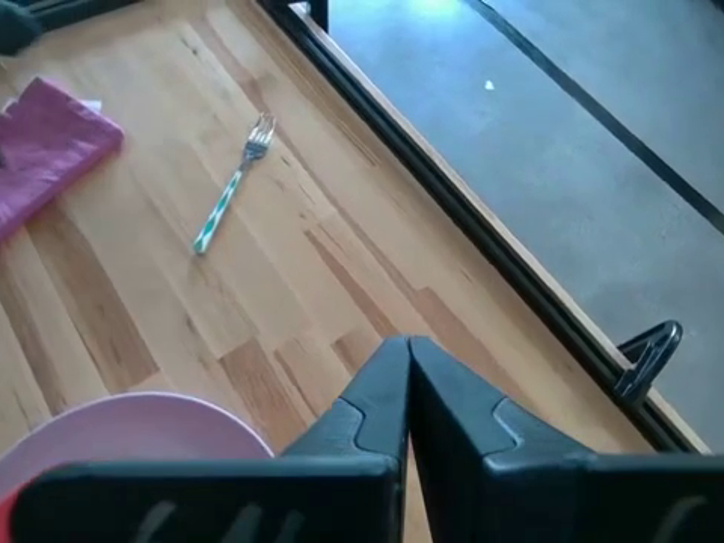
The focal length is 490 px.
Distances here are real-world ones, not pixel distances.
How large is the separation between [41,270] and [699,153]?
1985 millimetres

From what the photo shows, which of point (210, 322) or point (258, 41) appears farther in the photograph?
point (258, 41)

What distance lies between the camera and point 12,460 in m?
0.351

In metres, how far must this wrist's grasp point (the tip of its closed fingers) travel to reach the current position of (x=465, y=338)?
0.376

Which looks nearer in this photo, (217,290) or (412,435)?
(412,435)

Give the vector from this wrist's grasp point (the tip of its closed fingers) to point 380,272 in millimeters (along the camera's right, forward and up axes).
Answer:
(8, 386, 18)

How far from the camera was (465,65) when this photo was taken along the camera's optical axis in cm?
182.7

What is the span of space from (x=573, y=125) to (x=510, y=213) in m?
0.485

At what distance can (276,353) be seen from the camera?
0.447m

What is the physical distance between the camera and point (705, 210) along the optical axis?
62.62 inches

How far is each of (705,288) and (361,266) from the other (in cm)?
140.8

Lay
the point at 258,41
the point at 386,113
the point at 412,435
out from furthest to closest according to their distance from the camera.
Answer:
the point at 258,41 → the point at 386,113 → the point at 412,435

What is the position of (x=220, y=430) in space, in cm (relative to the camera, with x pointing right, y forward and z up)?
(-11.5, 40.0, -13.0)

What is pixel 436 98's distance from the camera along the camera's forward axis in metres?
1.733

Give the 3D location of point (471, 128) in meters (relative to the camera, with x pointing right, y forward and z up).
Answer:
(0.374, 1.681, 0.488)

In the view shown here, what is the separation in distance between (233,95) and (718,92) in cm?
204.2

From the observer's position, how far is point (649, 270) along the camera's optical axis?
4.824 ft

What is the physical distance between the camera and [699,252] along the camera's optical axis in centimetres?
151.4

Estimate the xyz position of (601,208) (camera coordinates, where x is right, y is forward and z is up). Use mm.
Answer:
(764, 1562, 200)

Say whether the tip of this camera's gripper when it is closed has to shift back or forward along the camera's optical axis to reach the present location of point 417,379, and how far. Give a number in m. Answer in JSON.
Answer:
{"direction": "back", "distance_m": 0.022}

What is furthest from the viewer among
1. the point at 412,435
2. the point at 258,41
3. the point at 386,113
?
the point at 258,41

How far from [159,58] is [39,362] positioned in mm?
386

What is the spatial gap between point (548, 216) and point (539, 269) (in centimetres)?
111.6

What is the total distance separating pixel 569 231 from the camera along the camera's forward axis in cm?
151.1

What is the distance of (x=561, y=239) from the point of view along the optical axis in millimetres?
1496

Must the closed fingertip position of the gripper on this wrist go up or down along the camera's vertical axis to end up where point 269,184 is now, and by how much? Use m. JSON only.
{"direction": "up", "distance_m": 0.113}

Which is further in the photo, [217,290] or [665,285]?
[665,285]
